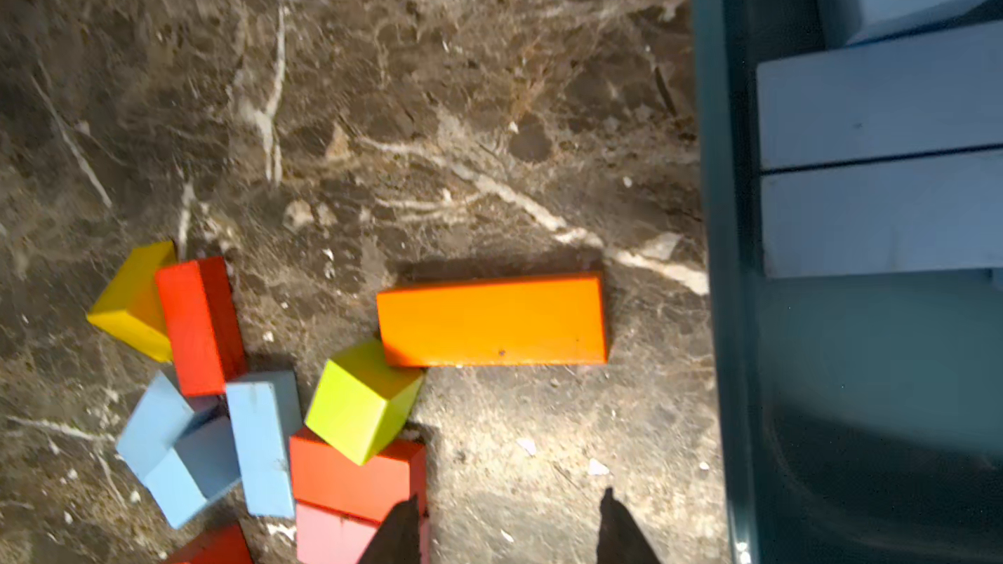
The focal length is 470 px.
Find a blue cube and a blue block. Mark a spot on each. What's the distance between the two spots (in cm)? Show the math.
Blue cube: at (193, 477), depth ≈ 21.4 cm
Blue block: at (263, 395), depth ≈ 21.3 cm
Offset in the image plane ≈ 4.8 cm
Depth offset = 21.4 - 21.3 = 0.1 cm
Total distance = √(offset in the image plane² + depth offset²) = √(4.8² + 0.1²) = 4.8 cm
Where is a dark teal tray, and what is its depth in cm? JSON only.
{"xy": [955, 424], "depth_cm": 14.3}
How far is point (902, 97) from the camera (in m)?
0.13
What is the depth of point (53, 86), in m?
0.26
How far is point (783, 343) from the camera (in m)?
0.16
